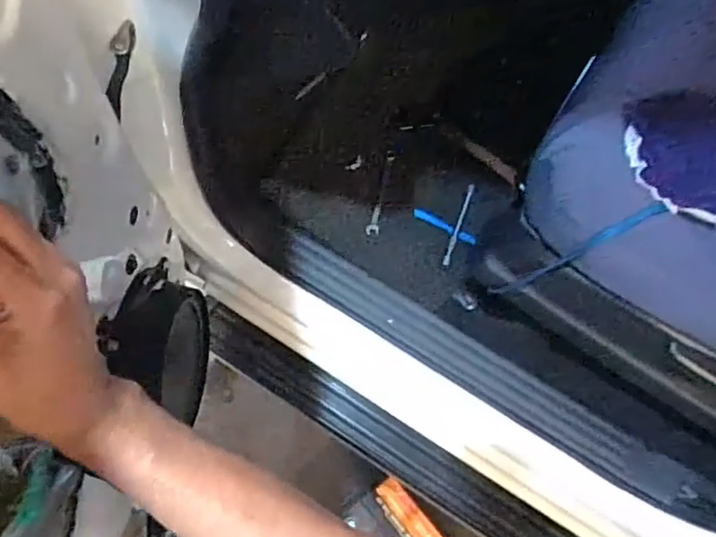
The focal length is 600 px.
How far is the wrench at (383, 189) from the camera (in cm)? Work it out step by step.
Edges: (389, 149), (370, 237)
Real size across the view ≈ 14.5 cm
Apparent size = √((389 − 370)² + (237 − 149)²) = 90 px
Distance = focal length × real size / apparent size = 600 × 14.5 / 90 = 96.7 cm
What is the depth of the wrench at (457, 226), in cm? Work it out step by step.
Edges: (475, 188), (444, 267)
Real size across the view ≈ 13.6 cm
Apparent size = √((475 − 444)² + (267 − 188)²) = 85 px
Distance = focal length × real size / apparent size = 600 × 13.6 / 85 = 96.0 cm
